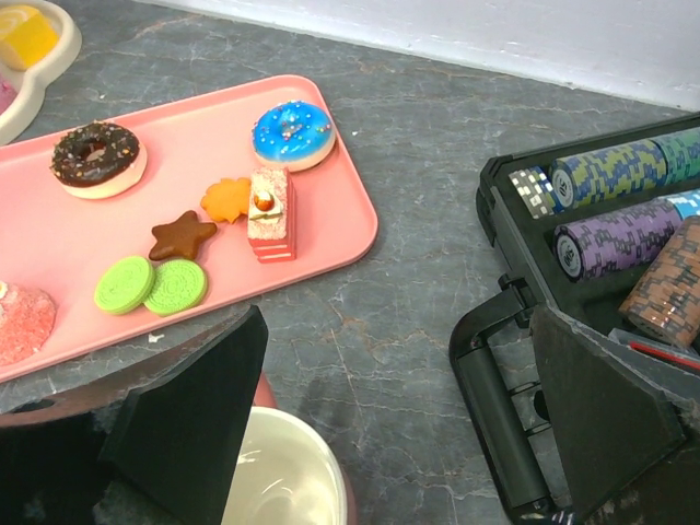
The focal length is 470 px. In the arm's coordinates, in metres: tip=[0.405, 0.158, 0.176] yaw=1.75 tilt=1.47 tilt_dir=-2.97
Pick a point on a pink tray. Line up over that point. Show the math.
Pink tray: pixel (38, 237)
Spot straight below the gripper: (399, 440)
Gap right in the image ≈ -0.281 m
Gap up in the image ≈ 0.149 m
Image right, in the arm's axes = (cos(yaw), sin(yaw)) = (cos(1.75), sin(1.75)) = (-0.178, 0.984)
Image up, in the arm's axes = (-sin(yaw), cos(yaw)) = (-0.984, -0.178)
Move = gap right * image right + gap up * image up = -0.281 * (-0.178, 0.984) + 0.149 * (-0.984, -0.178) = (-0.097, -0.303) m
New position = tip + move = (0.405, 0.158) + (-0.097, -0.303) = (0.308, -0.145) m
Distance to move = sqrt((-0.097)^2 + (-0.303)^2) = 0.318 m
Lined up before moving (within 0.02 m)? 0.318 >= 0.02, so no
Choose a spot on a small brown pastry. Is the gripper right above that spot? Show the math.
Small brown pastry: pixel (181, 235)
Spot straight below the gripper: (399, 440)
Gap right in the image ≈ -0.163 m
Gap up in the image ≈ 0.142 m
Image right, in the arm's axes = (cos(yaw), sin(yaw)) = (cos(1.75), sin(1.75)) = (-0.178, 0.984)
Image up, in the arm's axes = (-sin(yaw), cos(yaw)) = (-0.984, -0.178)
Move = gap right * image right + gap up * image up = -0.163 * (-0.178, 0.984) + 0.142 * (-0.984, -0.178) = (-0.111, -0.186) m
New position = tip + move = (0.405, 0.158) + (-0.111, -0.186) = (0.294, -0.028) m
Distance to move = sqrt((-0.111)^2 + (-0.186)^2) = 0.217 m
Lined up (within 0.02 m)? 0.217 >= 0.02, so no
